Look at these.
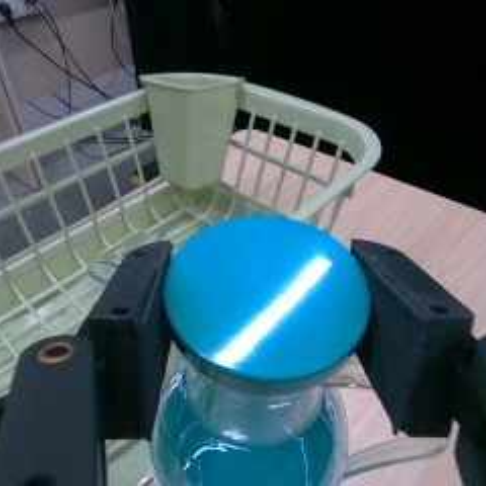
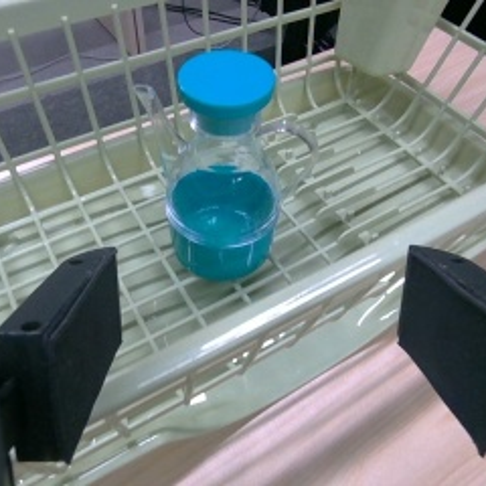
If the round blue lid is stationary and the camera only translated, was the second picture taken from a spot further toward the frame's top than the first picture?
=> No.
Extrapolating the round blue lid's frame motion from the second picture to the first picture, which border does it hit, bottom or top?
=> Bottom.
